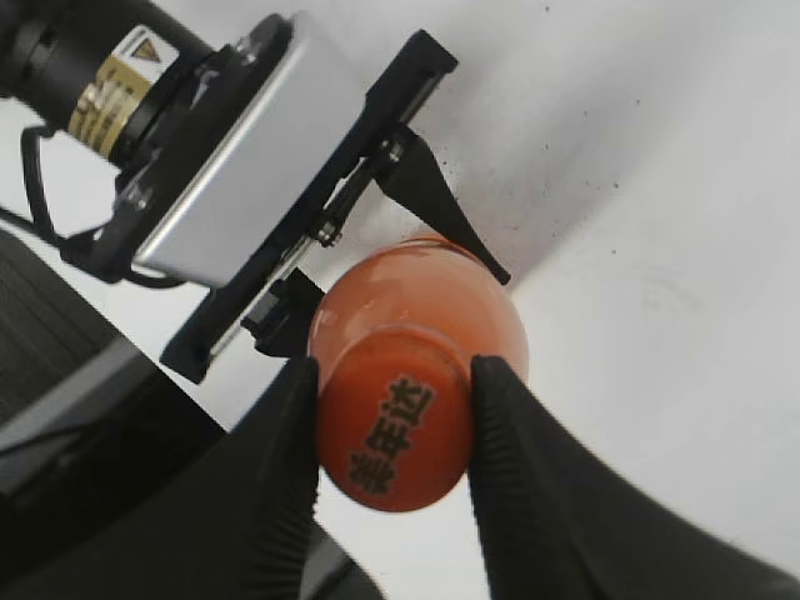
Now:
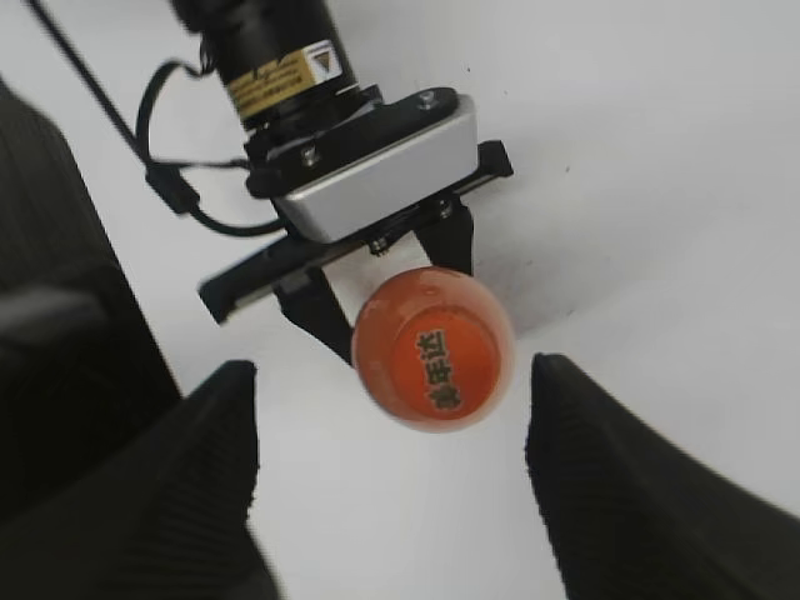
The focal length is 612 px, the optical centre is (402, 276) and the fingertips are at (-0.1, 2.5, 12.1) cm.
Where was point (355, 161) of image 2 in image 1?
[194, 179]
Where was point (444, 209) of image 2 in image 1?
[391, 150]
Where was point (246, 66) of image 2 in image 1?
[68, 106]
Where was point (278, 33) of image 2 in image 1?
[80, 48]
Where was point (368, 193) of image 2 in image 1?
[241, 200]
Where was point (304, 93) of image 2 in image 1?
[146, 100]
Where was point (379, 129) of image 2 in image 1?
[204, 122]
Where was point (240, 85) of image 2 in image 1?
[76, 128]
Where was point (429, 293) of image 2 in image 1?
[367, 307]
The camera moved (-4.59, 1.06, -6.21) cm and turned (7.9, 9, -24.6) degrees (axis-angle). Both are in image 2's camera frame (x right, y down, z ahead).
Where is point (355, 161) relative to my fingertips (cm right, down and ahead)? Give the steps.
Match in image 1: (194, 179)
Lens distortion: small
Corrected for the turn = (194, 179) rotated by (-7.9, -9, 24.6) degrees = (134, 157)
Parallax in x = 134 - 355 = -221 px
Pixels from centre = 134 - 402 = -268 px
Depth = (focal length * move right - pixels from centre * move ahead) / parallax = (612 * (-4.59) - (-268) * (-6.21)) / (-221) = (-2809.08 - 1664.28) / (-221) = -4473.36 / (-221) = 20.2 cm
Right of the camera = (x - centre x) * depth / focal length = (355 - 402) * 20.2 / 612 = -1.6 cm
Down from the camera = (y - centre y) * depth / focal length = (161 - 276) * 20.2 / 612 = -3.8 cm
From the fingertips = (right, down, depth) - fingertips = (-1.6, -3.8, 20.2) - (-0.1, 2.5, 12.1) = (-1.5, -6.3, 8.1) cm
Between the fingers? no
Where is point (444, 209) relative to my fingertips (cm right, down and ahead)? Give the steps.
Match in image 1: (391, 150)
Lens distortion: small
Corrected for the turn = (391, 150) rotated by (-7.9, -9, 24.6) degrees = (333, 219)
Parallax in x = 333 - 444 = -111 px
Pixels from centre = 333 - 402 = -69 px
Depth = (focal length * move right - pixels from centre * move ahead) / parallax = (612 * (-4.59) - (-69) * (-6.21)) / (-111) = (-2809.08 - 428.49) / (-111) = -3237.57 / (-111) = 29.2 cm
Right of the camera = (x - centre x) * depth / focal length = (444 - 402) * 29.2 / 612 = 2.0 cm
Down from the camera = (y - centre y) * depth / focal length = (209 - 276) * 29.2 / 612 = -3.2 cm
From the fingertips = (right, down, depth) - fingertips = (2.0, -3.2, 29.2) - (-0.1, 2.5, 12.1) = (2.1, -5.7, 17.1) cm
Between the fingers? no
